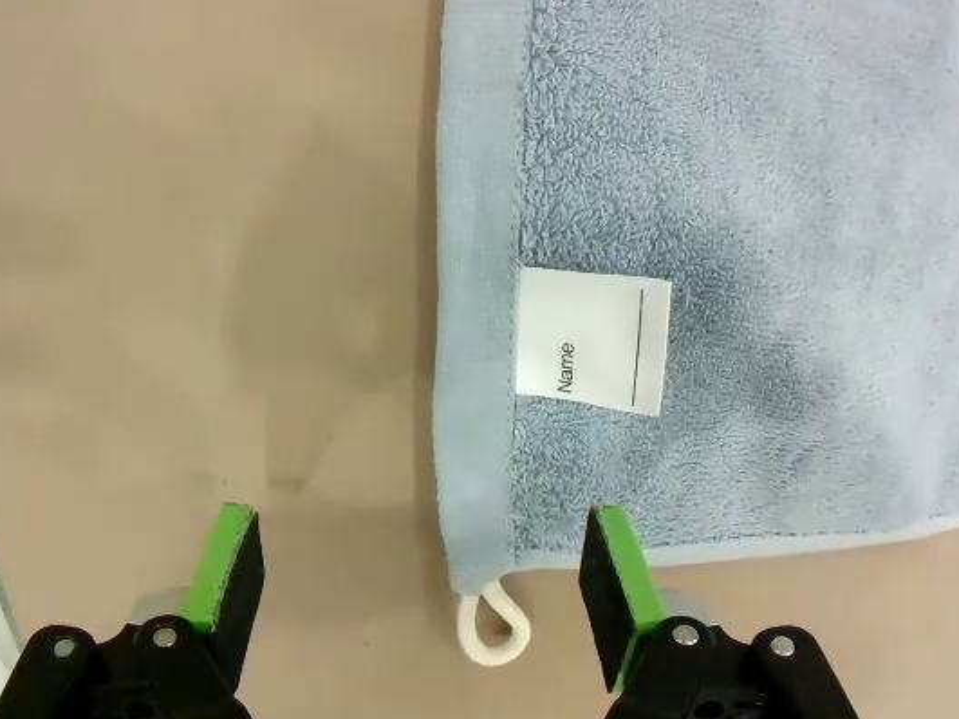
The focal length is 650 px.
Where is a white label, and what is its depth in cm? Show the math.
Location: (593, 340)
Edges: (514, 335), (665, 348)
Size in pixels = √((665 - 514)² + (348 - 335)²) = 152 px
Physical size ≈ 3.5 cm
Depth = focal length · physical size / size in pixels = 650 · 3.5 / 152 = 15.0 cm
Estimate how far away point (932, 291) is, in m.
0.144
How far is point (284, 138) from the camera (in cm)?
13.3
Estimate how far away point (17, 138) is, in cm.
13.0
